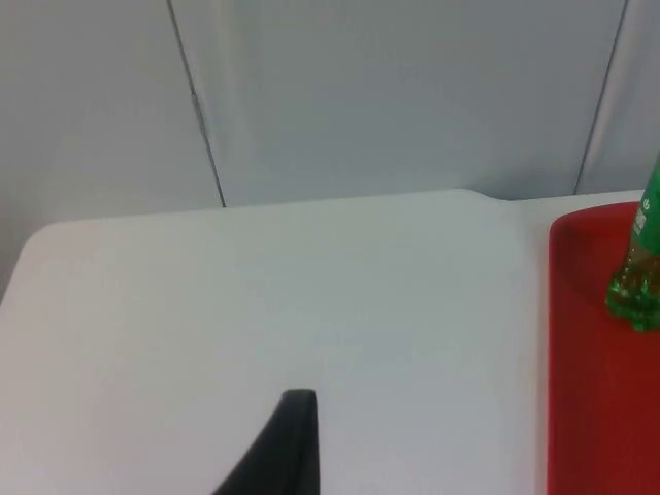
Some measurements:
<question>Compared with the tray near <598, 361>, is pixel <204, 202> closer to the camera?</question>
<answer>nope</answer>
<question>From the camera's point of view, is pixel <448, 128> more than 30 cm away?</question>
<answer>yep</answer>
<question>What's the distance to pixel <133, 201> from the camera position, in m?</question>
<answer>around 0.680 m</answer>
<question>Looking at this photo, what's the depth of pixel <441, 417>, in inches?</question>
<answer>around 20.0 in</answer>
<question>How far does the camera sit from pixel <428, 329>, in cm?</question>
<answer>around 56.8 cm</answer>
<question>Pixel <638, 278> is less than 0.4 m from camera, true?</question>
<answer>nope</answer>
